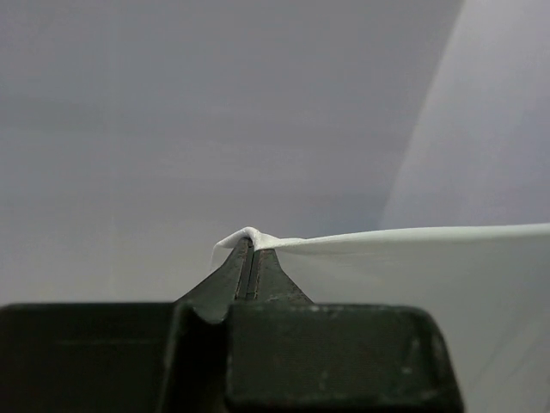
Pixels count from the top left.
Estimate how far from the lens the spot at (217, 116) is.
Close to 72.5 centimeters.
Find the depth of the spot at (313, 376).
Approximately 3.1 centimeters.
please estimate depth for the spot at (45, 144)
It's about 60.5 centimeters away.
